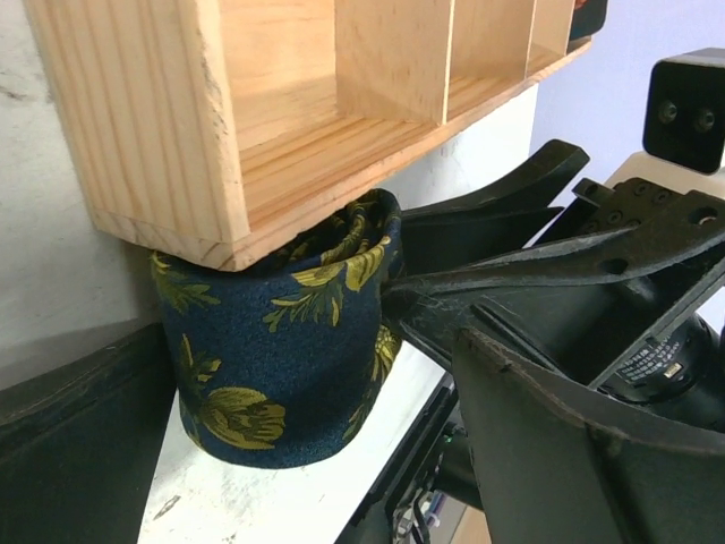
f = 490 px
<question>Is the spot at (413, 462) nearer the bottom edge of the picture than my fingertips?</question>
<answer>Yes.</answer>
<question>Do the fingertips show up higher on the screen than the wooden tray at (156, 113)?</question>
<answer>No.</answer>
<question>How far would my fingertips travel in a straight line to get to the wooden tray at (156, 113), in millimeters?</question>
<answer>80 mm in a straight line.</answer>
